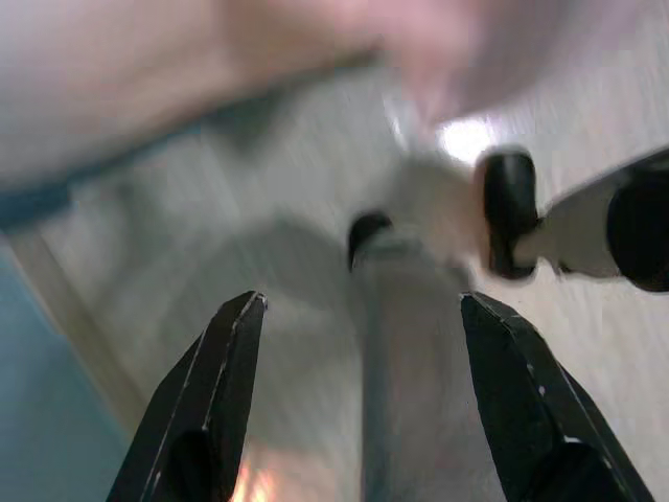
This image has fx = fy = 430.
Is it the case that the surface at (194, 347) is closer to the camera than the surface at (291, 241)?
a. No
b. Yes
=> b. Yes
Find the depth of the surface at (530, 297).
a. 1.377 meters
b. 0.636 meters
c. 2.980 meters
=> b. 0.636 meters
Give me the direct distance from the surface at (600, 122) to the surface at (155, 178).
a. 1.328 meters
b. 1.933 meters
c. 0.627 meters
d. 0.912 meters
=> c. 0.627 meters
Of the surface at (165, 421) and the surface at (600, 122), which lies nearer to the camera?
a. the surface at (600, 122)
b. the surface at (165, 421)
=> b. the surface at (165, 421)
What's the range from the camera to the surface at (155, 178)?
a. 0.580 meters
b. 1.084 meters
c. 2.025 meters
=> a. 0.580 meters
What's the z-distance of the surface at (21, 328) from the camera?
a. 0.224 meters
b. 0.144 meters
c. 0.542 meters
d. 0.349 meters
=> c. 0.542 meters
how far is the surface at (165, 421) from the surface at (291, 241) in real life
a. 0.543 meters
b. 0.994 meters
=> a. 0.543 meters
